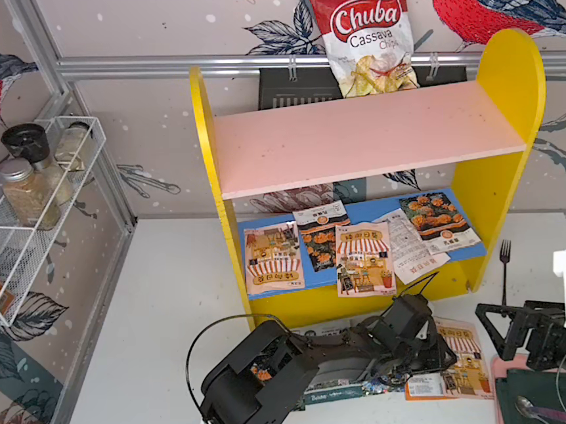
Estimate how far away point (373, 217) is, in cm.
102.0
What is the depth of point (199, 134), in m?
0.64
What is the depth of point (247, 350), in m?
0.58
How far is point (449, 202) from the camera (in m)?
1.06
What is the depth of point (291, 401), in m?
0.55
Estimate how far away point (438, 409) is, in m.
0.91
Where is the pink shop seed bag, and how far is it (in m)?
(365, 268), 0.941 m
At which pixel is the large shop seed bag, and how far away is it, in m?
(274, 252), 0.963 m
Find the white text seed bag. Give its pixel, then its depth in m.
(412, 260), 0.947 m
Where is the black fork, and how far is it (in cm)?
(505, 246), 115.7 cm
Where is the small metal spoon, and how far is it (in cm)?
(531, 413), 88.3 cm
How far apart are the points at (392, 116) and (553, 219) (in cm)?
64.6
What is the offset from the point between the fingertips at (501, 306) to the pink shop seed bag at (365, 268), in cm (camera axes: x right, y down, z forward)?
-16.0, -4.3, 30.3
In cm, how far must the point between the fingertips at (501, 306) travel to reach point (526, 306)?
4.7
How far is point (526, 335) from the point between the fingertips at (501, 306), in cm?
9.1
